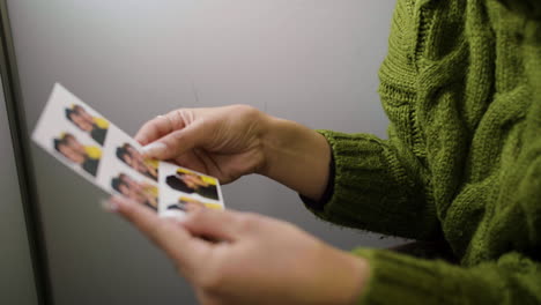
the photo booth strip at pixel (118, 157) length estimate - 0.140 m
